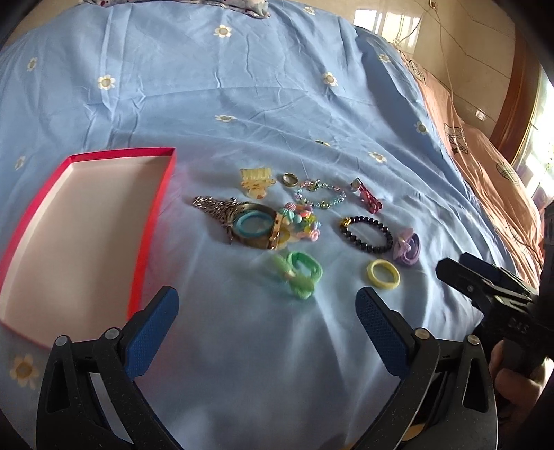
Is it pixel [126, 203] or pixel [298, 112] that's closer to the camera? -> Pixel [126, 203] is closest.
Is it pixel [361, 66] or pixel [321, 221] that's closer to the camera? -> Pixel [321, 221] is closest.
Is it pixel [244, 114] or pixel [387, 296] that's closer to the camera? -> Pixel [387, 296] is closest.
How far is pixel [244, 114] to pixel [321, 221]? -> My estimate is 12.5 inches.
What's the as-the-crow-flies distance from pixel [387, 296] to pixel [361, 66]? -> Looks like 28.5 inches.
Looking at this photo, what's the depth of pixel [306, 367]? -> 5.0 inches from the camera.
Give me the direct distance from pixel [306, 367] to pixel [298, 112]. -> ~19.8 inches
